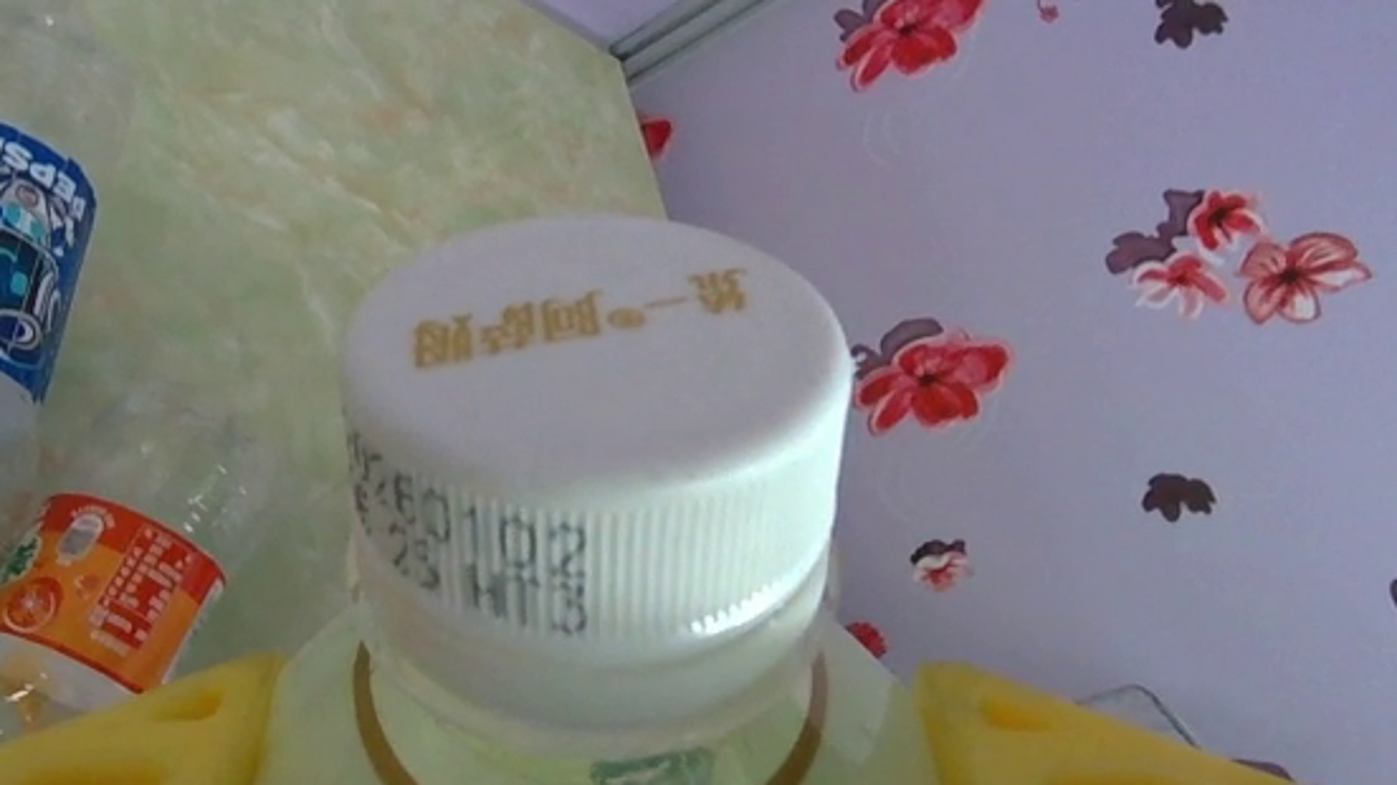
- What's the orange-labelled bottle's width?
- ~57mm.
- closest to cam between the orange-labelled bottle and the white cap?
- The white cap.
